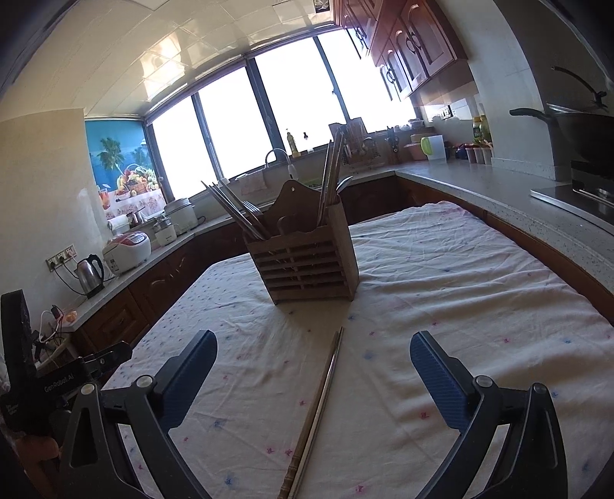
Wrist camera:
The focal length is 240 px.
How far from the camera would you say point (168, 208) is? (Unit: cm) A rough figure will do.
174 centimetres
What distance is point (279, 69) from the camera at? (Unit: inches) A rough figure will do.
64 inches
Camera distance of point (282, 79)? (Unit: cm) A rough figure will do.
166 centimetres
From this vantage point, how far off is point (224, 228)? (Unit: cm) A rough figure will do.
152 centimetres
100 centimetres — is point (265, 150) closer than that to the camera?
No
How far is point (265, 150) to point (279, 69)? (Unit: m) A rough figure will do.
0.84 metres
